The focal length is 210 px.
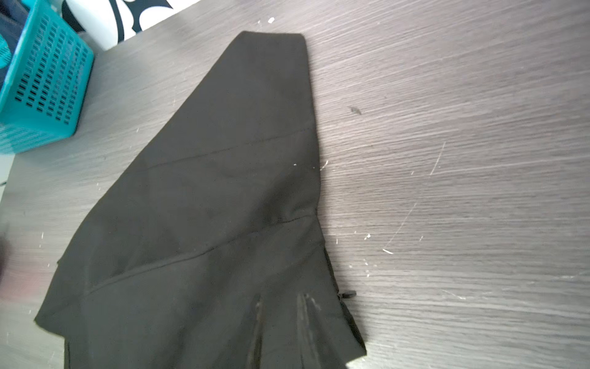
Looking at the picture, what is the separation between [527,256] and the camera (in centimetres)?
13.6

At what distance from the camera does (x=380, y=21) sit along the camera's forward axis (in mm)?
217

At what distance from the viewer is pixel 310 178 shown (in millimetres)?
200

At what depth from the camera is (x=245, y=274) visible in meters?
0.193

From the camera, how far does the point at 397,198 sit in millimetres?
173

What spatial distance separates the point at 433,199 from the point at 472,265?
0.048 m

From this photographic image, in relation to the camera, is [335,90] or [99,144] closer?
[335,90]

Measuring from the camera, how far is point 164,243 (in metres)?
0.232

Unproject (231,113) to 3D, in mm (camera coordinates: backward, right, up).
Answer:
(-253, -63, 84)

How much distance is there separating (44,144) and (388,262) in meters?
0.703

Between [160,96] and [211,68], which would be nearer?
[211,68]

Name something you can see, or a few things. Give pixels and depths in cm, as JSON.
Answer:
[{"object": "teal basket", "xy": [48, 80], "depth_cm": 37.5}, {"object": "skirt", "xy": [208, 191], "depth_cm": 23.3}]

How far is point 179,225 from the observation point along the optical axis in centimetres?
23.3

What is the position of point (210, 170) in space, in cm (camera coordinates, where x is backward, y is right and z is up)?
(-24.2, -8.5, 1.8)

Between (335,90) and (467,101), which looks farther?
(335,90)

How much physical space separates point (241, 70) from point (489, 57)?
0.247m

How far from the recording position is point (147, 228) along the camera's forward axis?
0.827 feet

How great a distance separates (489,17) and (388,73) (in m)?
0.084
